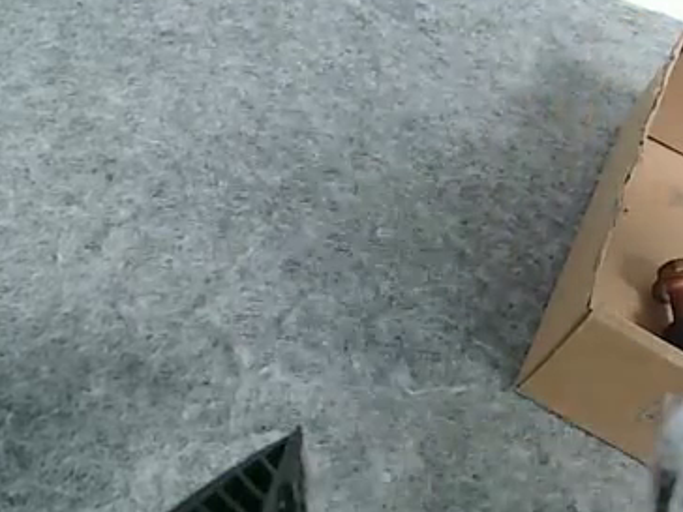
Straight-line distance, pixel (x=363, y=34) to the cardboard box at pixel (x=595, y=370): 172mm.
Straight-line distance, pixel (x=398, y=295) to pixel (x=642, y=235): 106mm.
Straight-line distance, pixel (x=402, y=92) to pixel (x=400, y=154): 33mm.
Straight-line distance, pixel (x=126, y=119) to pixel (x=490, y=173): 131mm.
